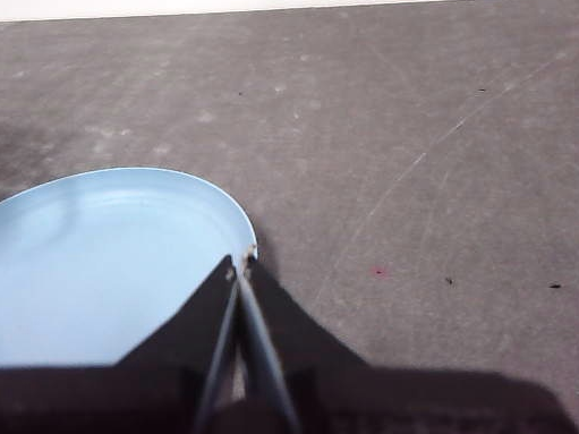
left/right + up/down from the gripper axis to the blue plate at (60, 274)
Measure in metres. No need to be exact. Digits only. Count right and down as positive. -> [-0.11, 0.10]
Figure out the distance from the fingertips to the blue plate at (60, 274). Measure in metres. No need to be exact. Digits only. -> 0.21
